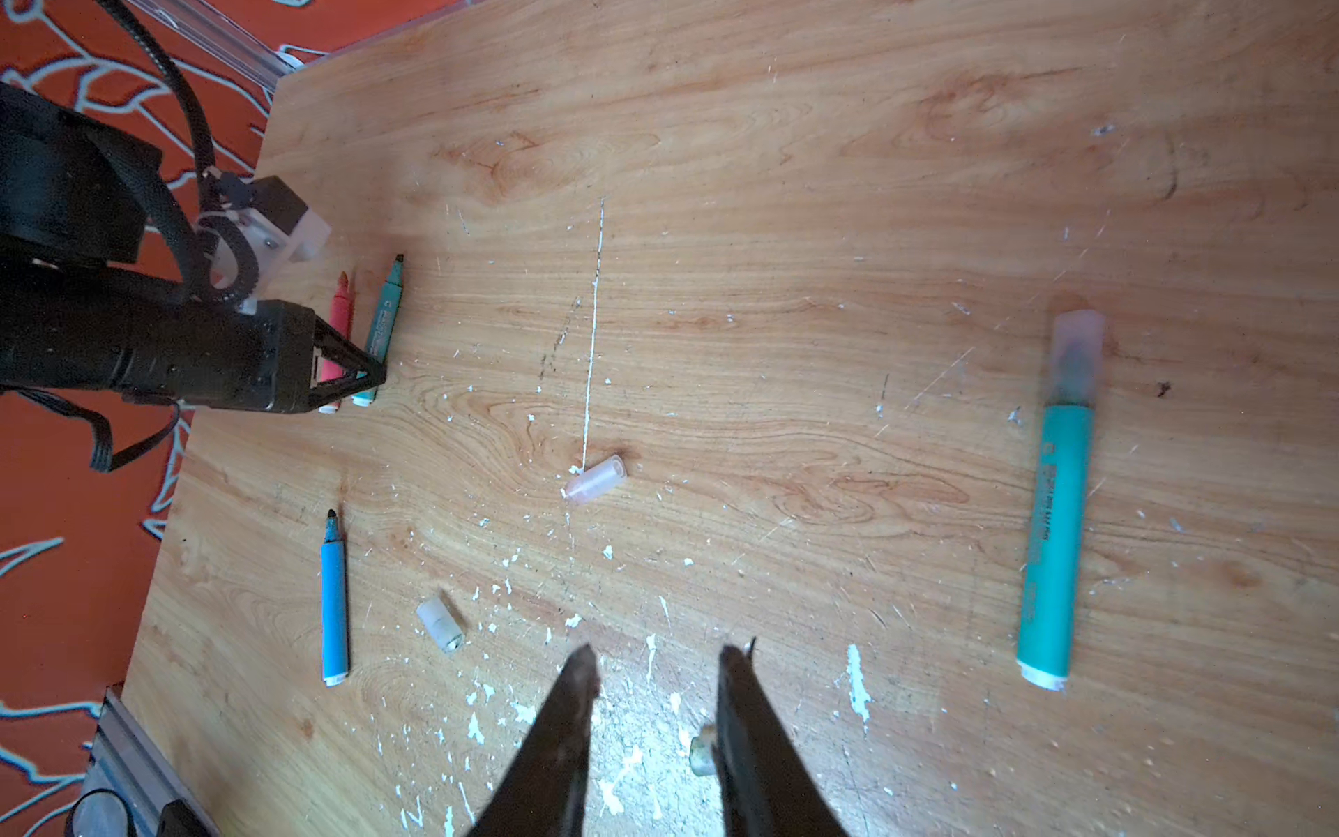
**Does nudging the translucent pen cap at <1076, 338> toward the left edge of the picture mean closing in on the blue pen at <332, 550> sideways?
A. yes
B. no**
A.

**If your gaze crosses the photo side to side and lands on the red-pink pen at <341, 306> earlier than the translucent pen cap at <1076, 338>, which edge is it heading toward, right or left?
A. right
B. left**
A.

